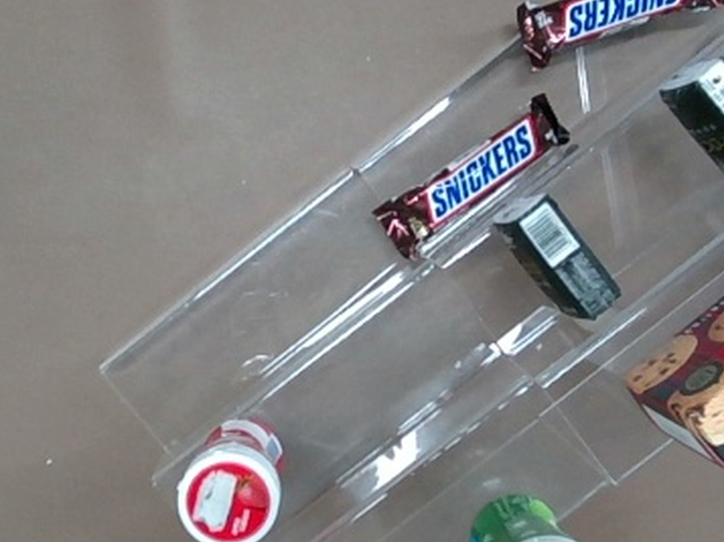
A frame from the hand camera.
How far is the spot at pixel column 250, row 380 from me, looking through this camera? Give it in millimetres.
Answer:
Around 580 mm.
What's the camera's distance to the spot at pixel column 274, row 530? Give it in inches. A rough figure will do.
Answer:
I'd estimate 22 in.
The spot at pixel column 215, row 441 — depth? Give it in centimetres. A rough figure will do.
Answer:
It's roughly 45 cm from the lens.
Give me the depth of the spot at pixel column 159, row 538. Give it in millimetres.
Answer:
Approximately 589 mm.
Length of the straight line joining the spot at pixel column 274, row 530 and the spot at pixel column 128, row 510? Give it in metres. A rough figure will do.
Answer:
Close to 0.12 m.
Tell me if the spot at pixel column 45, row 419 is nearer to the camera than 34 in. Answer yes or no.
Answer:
yes
